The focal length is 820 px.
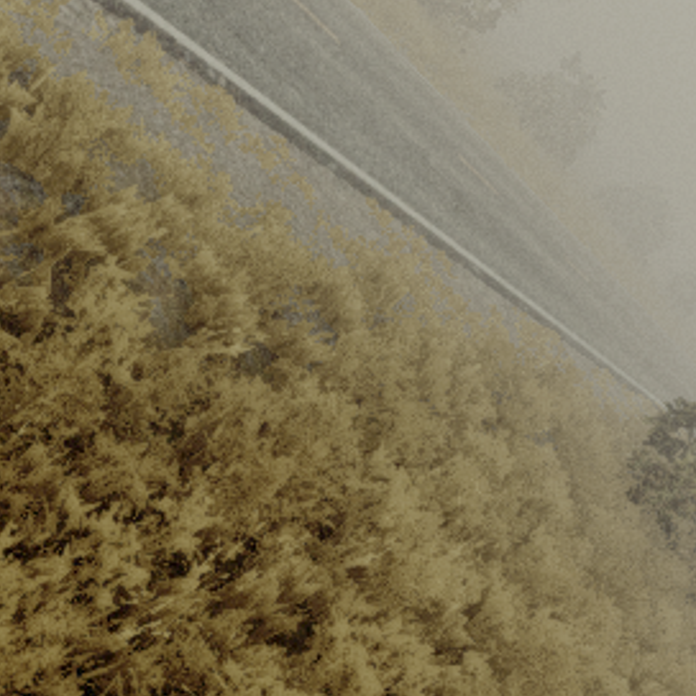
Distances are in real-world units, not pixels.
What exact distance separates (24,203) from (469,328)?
7.22 metres

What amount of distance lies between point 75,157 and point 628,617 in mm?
7767

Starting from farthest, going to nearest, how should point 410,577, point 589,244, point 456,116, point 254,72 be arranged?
point 589,244 > point 456,116 > point 254,72 > point 410,577

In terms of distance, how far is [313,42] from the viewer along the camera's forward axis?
12104mm

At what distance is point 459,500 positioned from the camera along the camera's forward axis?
6354 millimetres

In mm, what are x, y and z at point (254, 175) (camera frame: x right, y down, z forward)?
(-887, -1678, 8256)

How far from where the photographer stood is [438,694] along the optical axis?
561cm

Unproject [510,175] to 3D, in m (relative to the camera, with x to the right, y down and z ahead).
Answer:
(4.42, -4.55, 21.93)

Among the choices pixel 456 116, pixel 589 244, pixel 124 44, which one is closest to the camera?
pixel 124 44

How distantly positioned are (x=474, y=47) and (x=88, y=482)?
105 feet

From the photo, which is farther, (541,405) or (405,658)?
(541,405)

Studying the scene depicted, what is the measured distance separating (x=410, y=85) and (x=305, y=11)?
14.7 feet

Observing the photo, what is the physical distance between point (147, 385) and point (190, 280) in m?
1.38

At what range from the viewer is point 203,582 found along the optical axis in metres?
4.67

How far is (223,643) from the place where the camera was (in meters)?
4.15

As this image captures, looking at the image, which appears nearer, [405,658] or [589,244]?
[405,658]

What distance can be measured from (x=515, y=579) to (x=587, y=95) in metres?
30.0

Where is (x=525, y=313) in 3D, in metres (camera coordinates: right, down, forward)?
(3.13, -0.56, 14.05)

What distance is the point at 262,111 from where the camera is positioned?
30.1 ft

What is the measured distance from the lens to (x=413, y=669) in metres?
4.87

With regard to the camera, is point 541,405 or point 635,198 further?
point 635,198

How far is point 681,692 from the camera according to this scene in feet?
28.9
